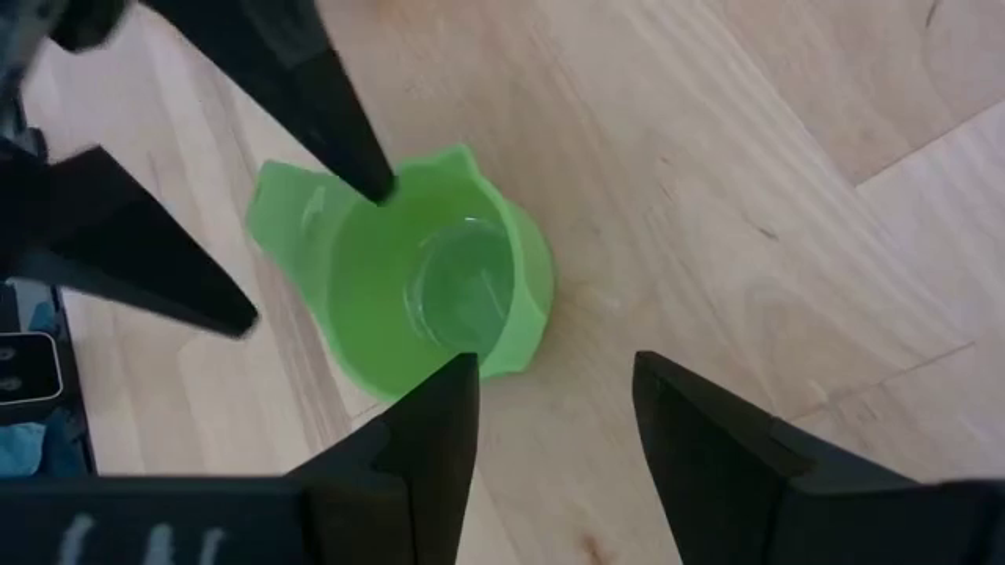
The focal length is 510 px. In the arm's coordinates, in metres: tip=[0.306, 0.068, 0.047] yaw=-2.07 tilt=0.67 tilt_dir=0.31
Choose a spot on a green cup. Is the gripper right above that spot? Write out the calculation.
Green cup: pixel (424, 291)
Going straight down, the gripper lands at: (624, 358)
Error right in the image ≈ -0.065 m
Error up in the image ≈ 0.023 m
Image right, in the arm's axes = (cos(yaw), sin(yaw)) = (cos(-2.07), sin(-2.07)) = (-0.479, -0.878)
Image up, in the arm's axes = (-sin(yaw), cos(yaw)) = (0.878, -0.479)
Move = error right · image right + error up · image up = -0.065 · (-0.479, -0.878) + 0.023 · (0.878, -0.479) = (0.051, 0.046) m
Target = tip + move = (0.306, 0.068) + (0.051, 0.046) = (0.357, 0.114) m
Length of the move = √(0.051² + 0.046²) = 0.069 m
Lined up (within 0.02 m)? 0.069 ≥ 0.02, so no
